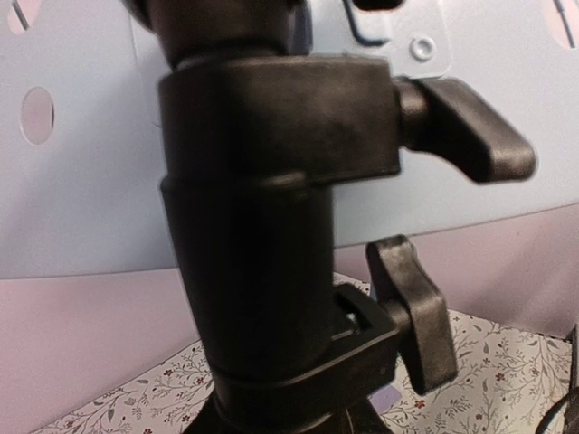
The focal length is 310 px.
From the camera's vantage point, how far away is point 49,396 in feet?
1.279

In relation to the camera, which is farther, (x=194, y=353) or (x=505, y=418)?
(x=194, y=353)

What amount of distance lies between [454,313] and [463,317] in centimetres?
2.4

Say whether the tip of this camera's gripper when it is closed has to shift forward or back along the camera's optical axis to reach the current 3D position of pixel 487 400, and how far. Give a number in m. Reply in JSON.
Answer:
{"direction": "forward", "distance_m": 0.279}

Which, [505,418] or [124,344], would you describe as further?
[124,344]

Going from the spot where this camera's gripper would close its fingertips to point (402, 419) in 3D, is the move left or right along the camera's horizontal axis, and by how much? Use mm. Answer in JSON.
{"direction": "right", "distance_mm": 180}

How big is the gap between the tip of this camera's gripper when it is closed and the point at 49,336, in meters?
0.541

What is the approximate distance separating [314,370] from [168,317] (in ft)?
2.025

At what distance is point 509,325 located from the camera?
0.549 meters

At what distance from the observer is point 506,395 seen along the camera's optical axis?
366 mm

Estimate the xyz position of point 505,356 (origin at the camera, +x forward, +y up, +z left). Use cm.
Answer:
(44.0, -27.2, -41.4)

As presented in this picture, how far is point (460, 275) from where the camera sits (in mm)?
613

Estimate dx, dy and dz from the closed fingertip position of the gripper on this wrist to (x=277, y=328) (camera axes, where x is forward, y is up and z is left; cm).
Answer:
(-4.5, 3.3, 0.2)

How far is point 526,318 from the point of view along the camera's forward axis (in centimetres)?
51.7

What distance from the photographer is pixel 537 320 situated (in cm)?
50.0

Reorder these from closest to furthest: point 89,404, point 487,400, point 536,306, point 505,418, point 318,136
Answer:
point 318,136, point 505,418, point 487,400, point 89,404, point 536,306

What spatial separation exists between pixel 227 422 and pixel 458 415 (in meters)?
0.501

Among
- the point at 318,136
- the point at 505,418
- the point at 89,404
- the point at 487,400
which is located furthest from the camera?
the point at 89,404

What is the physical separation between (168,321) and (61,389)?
273 mm

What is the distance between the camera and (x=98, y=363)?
471 millimetres

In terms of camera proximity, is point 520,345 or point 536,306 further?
point 536,306

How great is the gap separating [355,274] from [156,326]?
1.680 feet

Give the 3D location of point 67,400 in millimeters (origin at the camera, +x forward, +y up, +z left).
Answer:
(418, -364, 427)

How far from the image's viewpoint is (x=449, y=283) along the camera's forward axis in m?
0.640

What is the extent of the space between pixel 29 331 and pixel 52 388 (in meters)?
0.130

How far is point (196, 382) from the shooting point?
50.9cm

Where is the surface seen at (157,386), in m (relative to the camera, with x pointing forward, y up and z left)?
(0.498, -0.335, 0.249)
